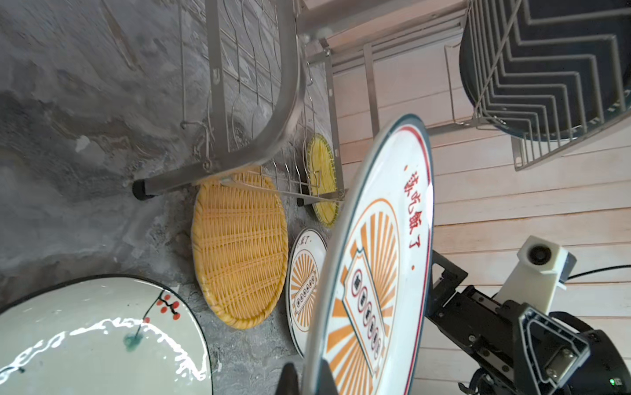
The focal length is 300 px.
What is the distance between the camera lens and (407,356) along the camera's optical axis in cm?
20.9

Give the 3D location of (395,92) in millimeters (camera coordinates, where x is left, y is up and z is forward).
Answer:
(-212, 263, 819)

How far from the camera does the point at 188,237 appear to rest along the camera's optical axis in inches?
10.83

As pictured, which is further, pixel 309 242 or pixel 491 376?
pixel 309 242

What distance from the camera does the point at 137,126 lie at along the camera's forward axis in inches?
9.48

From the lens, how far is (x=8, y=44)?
0.553 ft

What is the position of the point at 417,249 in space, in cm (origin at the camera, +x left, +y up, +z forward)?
(-7.1, -3.5, 21.1)

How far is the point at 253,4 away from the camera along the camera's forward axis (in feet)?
1.50

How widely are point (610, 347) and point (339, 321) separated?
1.172 ft

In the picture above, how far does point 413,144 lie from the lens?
159 mm

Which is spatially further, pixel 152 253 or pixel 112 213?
pixel 152 253

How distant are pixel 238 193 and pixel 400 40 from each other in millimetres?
667

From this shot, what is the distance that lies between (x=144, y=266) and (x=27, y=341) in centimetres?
8.5

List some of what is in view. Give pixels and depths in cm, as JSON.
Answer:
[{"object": "orange sunburst", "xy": [371, 278], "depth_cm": 14.7}]

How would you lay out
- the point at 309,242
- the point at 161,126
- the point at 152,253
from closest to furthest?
the point at 152,253 → the point at 161,126 → the point at 309,242

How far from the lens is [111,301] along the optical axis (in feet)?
0.62

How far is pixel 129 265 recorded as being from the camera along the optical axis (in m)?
0.22

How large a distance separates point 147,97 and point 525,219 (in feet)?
2.56
